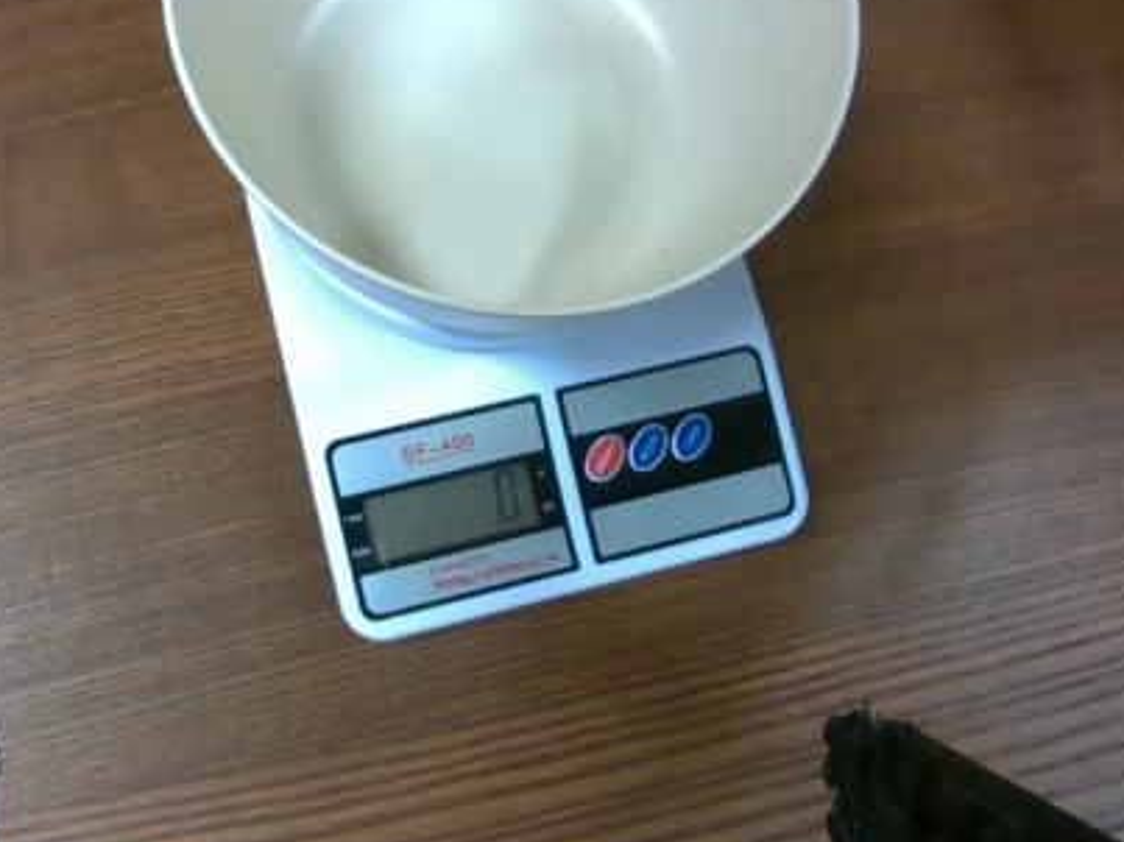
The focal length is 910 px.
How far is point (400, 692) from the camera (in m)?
0.284
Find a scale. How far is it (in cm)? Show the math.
Location: (562, 464)
Opposite edges: (299, 426), (760, 314)
Span in the image = √((760 − 299)² + (426 − 314)²) = 474 px
True span ≈ 15.0 cm
Depth = focal length × true span ÷ span in the image = 910 × 15.0 ÷ 474 = 28.8 cm
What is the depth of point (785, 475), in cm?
28.6
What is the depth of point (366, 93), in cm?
27.6
